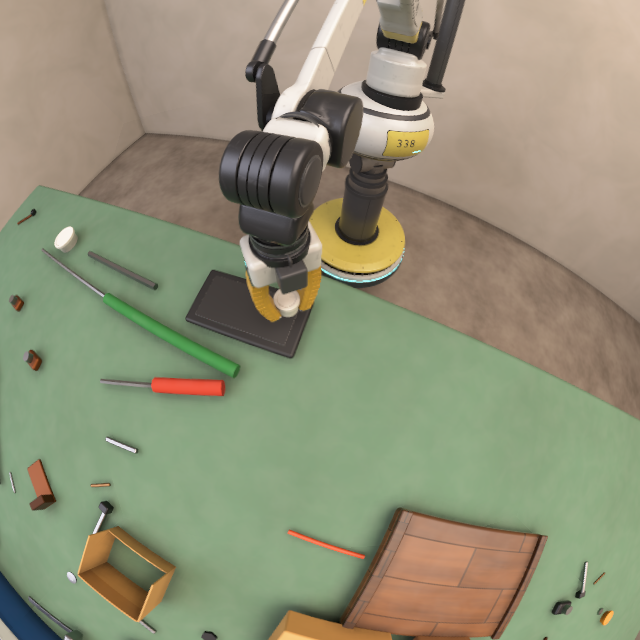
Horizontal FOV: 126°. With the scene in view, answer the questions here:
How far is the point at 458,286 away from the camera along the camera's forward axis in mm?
1458

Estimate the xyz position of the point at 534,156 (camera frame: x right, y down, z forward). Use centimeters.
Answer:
(119.1, -90.8, 112.2)

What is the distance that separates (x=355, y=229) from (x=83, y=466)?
1157 mm

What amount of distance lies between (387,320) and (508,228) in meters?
1.714

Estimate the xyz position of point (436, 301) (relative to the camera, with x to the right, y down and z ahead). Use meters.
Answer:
(0.599, -0.095, 1.411)

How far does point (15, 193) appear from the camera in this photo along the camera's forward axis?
1.112m

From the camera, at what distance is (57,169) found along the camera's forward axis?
4.554ft

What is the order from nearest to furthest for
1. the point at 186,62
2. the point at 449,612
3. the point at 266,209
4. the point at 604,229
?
1. the point at 266,209
2. the point at 449,612
3. the point at 604,229
4. the point at 186,62

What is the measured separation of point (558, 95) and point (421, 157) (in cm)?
93.2

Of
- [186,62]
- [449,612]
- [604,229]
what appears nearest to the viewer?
[449,612]

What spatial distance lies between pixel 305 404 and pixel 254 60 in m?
0.477

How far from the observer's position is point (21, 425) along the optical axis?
0.381 m

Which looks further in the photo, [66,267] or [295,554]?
[66,267]

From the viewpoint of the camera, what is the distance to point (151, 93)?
1.617 metres

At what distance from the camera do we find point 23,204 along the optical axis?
26.80 inches

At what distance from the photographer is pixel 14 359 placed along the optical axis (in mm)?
441

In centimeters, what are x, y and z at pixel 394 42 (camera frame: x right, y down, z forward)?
(17.9, -66.8, 45.6)

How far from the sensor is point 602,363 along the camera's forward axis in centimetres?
129.9

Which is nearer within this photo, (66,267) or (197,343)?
(197,343)

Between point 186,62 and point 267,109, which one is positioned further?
point 186,62

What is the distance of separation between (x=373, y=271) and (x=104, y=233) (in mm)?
967

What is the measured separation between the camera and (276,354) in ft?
1.623

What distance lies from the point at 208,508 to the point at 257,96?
56.7cm
